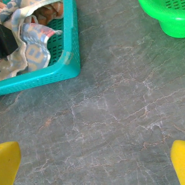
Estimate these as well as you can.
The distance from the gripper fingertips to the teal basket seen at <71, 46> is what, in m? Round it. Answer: About 0.15m.
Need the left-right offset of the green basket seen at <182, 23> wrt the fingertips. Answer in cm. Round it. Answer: Right 10cm.
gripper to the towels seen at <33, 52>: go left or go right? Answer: Left.
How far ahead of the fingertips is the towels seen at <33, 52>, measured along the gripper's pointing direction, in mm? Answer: About 256mm.
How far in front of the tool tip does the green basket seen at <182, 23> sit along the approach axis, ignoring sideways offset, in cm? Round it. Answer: About 12cm.
